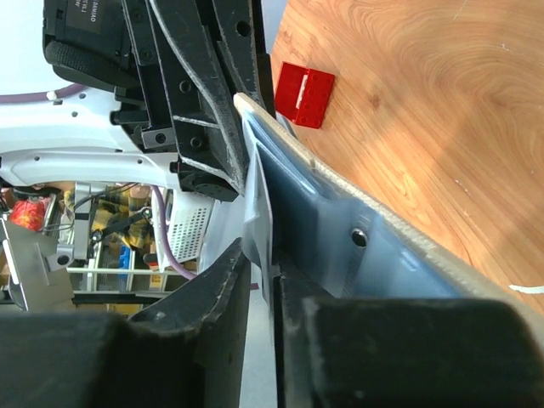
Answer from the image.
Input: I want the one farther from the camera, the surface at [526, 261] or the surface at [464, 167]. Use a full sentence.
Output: Of the surface at [526, 261] and the surface at [464, 167], the one sitting further away is the surface at [464, 167].
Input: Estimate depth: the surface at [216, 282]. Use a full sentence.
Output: The surface at [216, 282] has a depth from the camera of 0.096 m.
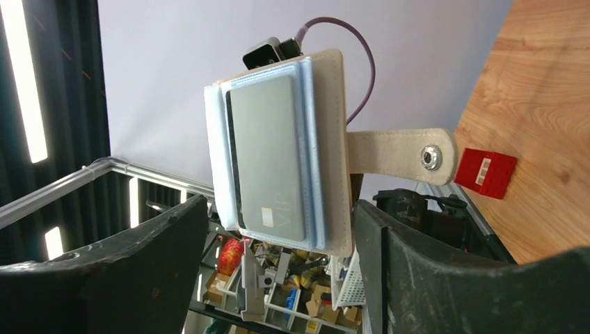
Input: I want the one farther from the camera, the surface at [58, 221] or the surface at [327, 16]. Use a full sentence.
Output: Of the surface at [58, 221] and the surface at [327, 16], the one sitting further away is the surface at [58, 221].
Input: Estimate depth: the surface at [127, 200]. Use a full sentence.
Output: The surface at [127, 200] has a depth from the camera of 3.152 m.
